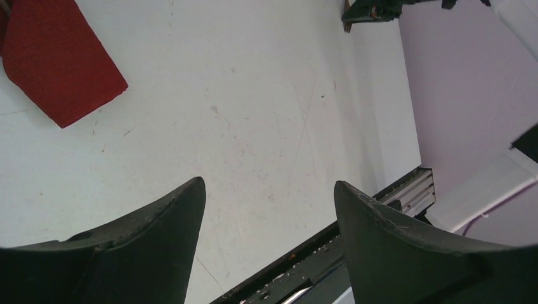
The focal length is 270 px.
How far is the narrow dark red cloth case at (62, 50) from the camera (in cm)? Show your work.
Real span ≈ 9.2 cm
Edge pixels: (12, 82), (93, 31)
Span in pixels = √((93 − 12)² + (82 − 31)²) = 96 px
Distance = focal length × real span ÷ span in pixels = 270 × 9.2 ÷ 96 = 25.9 cm
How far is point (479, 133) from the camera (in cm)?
70.3
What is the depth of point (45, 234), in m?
0.282
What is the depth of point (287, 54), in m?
0.490
